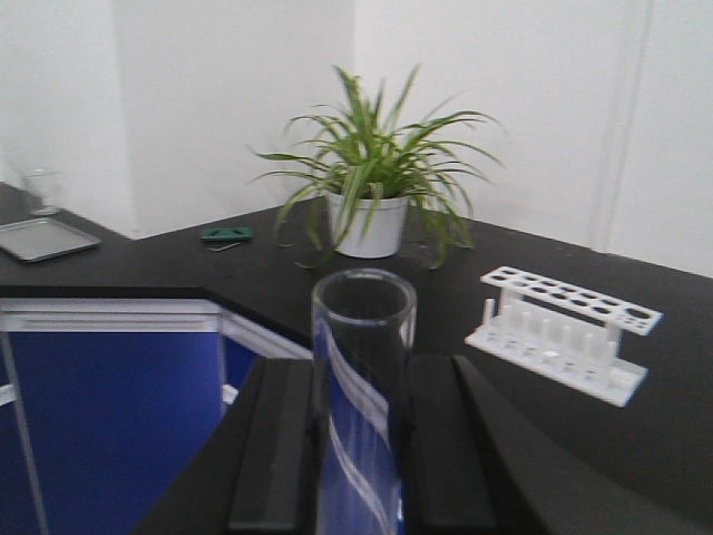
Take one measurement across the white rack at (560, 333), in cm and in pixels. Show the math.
Actual span ~ 13.0 cm
Endpoints: (546, 375), (576, 287)
Span in pixels = sqrt((576 - 546)**2 + (375 - 287)**2) = 93 px
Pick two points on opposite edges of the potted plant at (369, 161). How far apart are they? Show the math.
Actual span ~ 55.5 cm
Endpoints: (257, 152), (479, 171)
Span in pixels = sqrt((479 - 257)**2 + (171 - 152)**2) = 223 px
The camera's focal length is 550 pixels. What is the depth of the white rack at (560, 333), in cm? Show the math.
Depth = focal length * actual span / span in pixels = 550 * 13.0 / 93 = 76.9 cm
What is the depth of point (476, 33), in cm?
128.9
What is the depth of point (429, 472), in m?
0.083
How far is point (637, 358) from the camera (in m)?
0.794
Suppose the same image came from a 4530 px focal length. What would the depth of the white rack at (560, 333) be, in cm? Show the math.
Depth = focal length * actual span / span in pixels = 4530 * 13.0 / 93 = 633.2 cm
